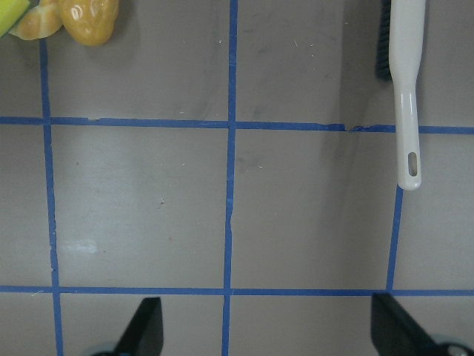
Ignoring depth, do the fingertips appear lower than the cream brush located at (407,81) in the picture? yes
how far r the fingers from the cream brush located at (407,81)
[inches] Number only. 13.8
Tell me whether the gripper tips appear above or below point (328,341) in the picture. above
